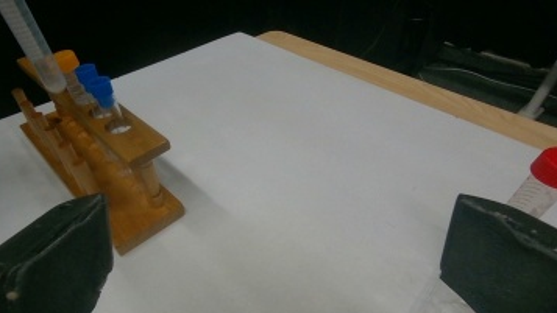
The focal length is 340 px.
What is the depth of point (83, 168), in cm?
26.3
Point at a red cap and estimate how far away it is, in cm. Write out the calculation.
Pixel: (553, 164)
Endpoints: (551, 148), (551, 186)
Apparent size = 186 - 148 = 38 px
Actual size: about 1.9 cm
Depth = focal length * actual size / apparent size = 340 * 1.9 / 38 = 17.0 cm
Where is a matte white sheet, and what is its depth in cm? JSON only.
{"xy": [315, 168], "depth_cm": 35.4}
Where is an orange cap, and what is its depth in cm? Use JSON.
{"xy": [66, 58], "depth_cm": 27.2}
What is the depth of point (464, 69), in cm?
178.3
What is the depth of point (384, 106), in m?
0.434
